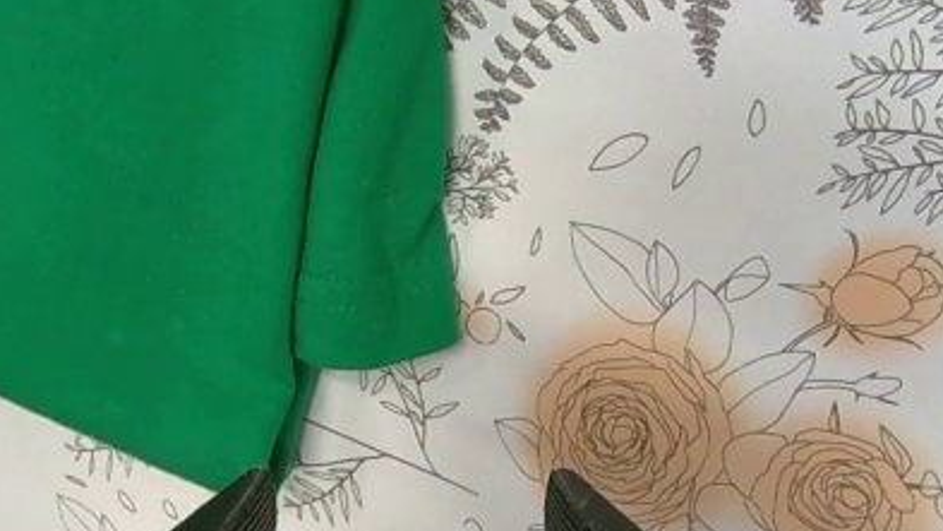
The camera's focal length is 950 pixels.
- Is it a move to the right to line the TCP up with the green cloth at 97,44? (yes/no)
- No.
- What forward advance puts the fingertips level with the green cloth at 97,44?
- Around 11.7 centimetres.
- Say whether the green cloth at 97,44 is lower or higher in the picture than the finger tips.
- Higher.
